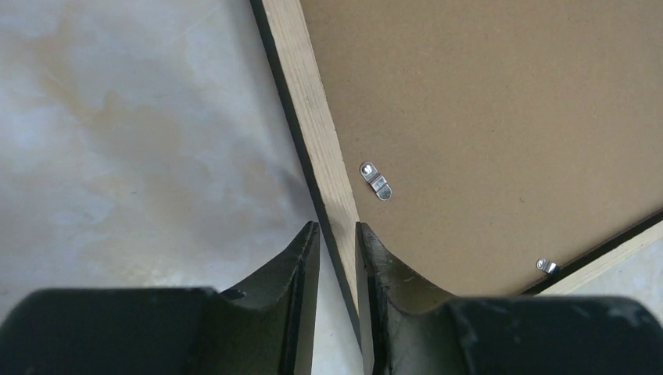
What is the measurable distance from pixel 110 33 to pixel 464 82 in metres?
0.17

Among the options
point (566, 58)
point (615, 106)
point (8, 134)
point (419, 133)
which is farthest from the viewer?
point (615, 106)

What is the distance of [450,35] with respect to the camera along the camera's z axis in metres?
0.18

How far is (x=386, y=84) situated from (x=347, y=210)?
0.07m

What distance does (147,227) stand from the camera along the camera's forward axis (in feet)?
0.49

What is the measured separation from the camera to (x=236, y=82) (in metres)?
0.15

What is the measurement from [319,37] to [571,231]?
0.21 m

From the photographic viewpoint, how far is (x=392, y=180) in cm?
18.1

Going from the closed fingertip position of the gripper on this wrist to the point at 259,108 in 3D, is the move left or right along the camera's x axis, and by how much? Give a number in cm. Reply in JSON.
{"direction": "left", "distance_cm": 3.6}

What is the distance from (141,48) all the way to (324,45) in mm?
78

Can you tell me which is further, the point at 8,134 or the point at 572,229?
the point at 572,229

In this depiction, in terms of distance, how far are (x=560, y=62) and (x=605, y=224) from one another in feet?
0.41

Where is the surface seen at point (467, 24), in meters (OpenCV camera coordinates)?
(0.071, -0.089, 0.182)

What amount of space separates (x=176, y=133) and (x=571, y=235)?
0.26 m

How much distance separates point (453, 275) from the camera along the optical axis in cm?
20.7

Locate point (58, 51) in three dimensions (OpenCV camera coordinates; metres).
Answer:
(-0.107, -0.052, 0.128)

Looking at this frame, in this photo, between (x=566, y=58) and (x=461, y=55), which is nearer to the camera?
(x=461, y=55)

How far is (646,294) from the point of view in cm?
30.1

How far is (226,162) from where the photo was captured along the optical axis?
6.15 inches

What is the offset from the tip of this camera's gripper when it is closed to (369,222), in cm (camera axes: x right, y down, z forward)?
(1.7, -0.1, 3.1)

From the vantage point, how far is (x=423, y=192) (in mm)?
188

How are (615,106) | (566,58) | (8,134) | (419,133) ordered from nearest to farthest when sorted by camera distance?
(8,134) → (419,133) → (566,58) → (615,106)

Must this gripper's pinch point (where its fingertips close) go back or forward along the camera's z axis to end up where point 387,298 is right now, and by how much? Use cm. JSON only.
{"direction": "back", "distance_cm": 7.1}

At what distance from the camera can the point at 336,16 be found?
0.16 m

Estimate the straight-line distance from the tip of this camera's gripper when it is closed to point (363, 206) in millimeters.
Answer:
33

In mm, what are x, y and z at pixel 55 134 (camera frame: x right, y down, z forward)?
(-111, -21, 132)

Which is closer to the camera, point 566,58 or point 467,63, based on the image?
point 467,63
